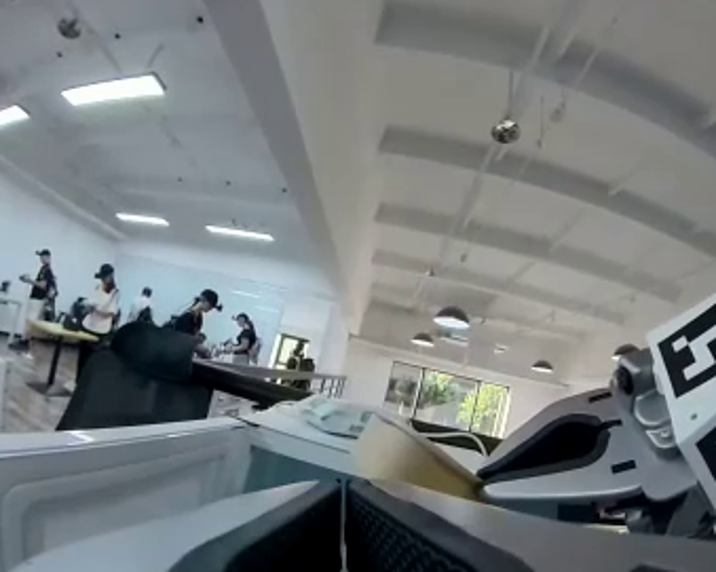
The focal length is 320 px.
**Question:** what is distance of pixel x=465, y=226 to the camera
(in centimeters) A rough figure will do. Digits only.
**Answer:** 479

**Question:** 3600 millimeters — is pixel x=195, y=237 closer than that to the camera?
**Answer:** no

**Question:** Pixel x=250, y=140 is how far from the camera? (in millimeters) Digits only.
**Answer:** 4038

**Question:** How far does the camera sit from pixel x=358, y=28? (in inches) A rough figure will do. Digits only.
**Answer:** 74

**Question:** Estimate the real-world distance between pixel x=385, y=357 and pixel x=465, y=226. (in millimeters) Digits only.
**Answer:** 2620

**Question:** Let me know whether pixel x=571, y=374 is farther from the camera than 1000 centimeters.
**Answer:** no

